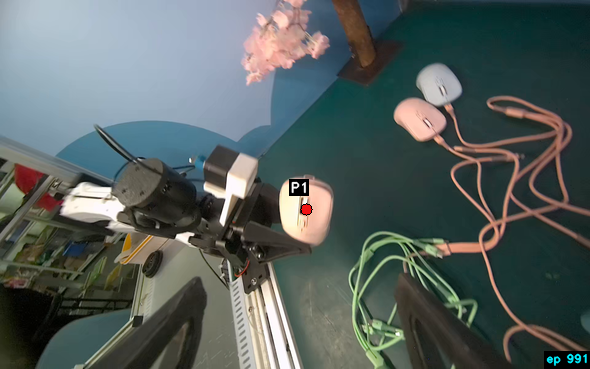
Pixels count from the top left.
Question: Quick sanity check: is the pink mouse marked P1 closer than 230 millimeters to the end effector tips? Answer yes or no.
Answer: yes

